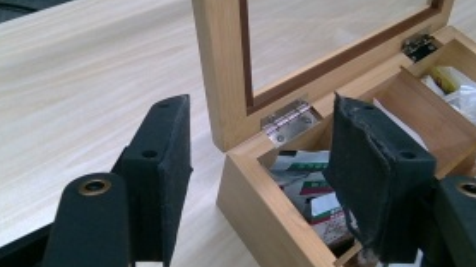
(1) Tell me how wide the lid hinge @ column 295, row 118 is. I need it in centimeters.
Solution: 1.8 centimeters.
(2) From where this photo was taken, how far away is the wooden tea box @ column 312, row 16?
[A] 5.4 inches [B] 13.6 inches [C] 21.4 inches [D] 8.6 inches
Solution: D
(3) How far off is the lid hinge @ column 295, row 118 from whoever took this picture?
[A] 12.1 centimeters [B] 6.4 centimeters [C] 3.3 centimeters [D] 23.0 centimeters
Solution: D
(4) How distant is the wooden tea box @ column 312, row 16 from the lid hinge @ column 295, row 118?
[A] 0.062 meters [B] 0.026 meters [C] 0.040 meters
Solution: A
